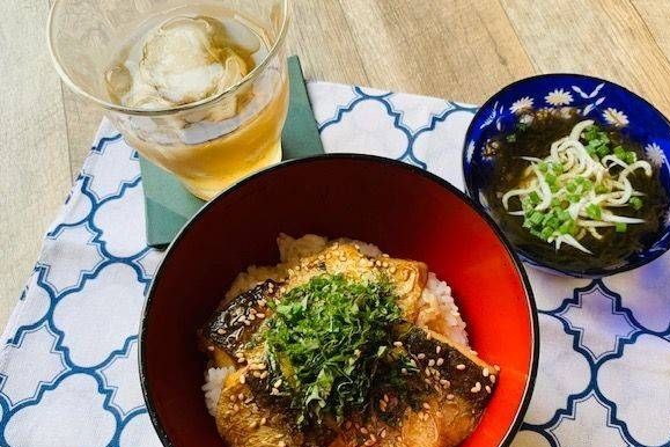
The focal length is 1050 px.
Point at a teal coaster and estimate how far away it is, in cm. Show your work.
Position in the image: (185, 204)
Endpoints: (146, 220), (310, 107)
Span in pixels = sqrt((310 - 146)**2 + (220 - 107)**2) = 199 px
Real span ~ 8.8 cm
Distance from the camera = focal length * real span / span in pixels = 1050 * 8.8 / 199 = 46.4 cm
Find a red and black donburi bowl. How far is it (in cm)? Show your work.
Position in the image: (362, 217)
Endpoints: (154, 425), (501, 237)
Span in pixels = sqrt((501 - 154)**2 + (425 - 237)**2) = 395 px
Real span ~ 15.0 cm
Distance from the camera = focal length * real span / span in pixels = 1050 * 15.0 / 395 = 39.9 cm
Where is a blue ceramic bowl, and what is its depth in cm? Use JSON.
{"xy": [602, 111], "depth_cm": 46.8}
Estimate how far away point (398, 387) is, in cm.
38.6
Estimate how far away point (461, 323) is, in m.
0.419
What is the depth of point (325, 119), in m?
0.482
